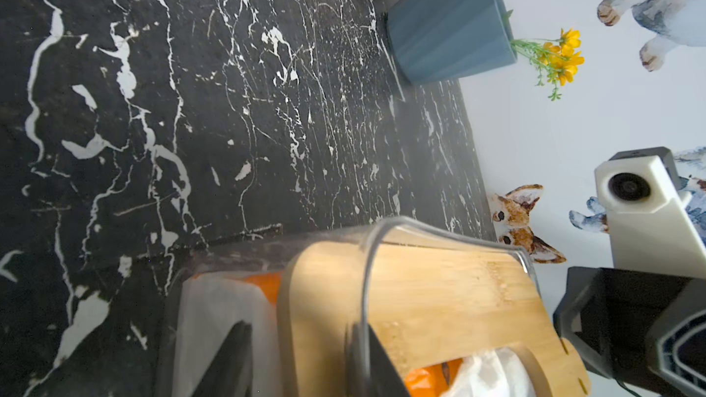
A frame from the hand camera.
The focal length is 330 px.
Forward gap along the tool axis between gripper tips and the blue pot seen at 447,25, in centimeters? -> Approx. 32.4 centimeters
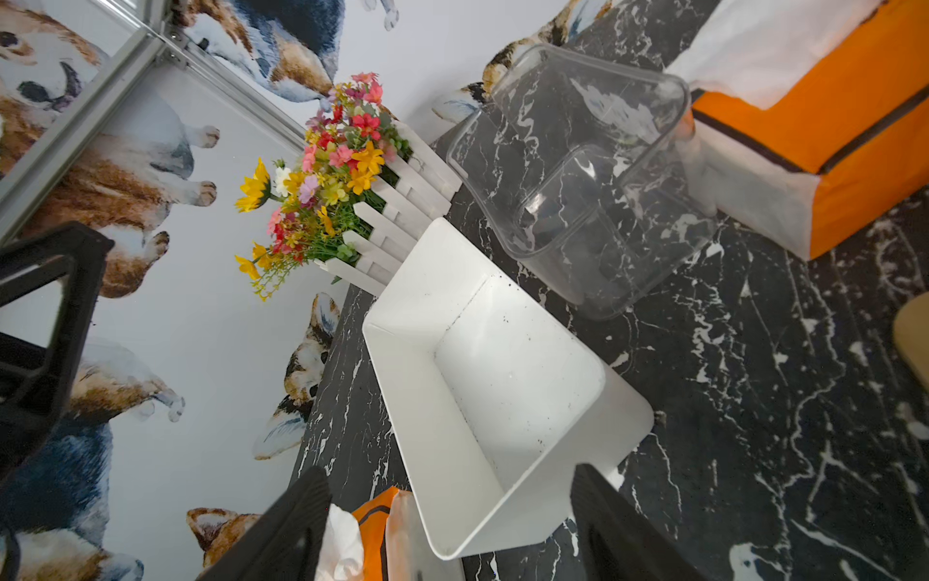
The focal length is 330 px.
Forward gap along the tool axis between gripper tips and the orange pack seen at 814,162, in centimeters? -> Approx. 10.3 centimeters
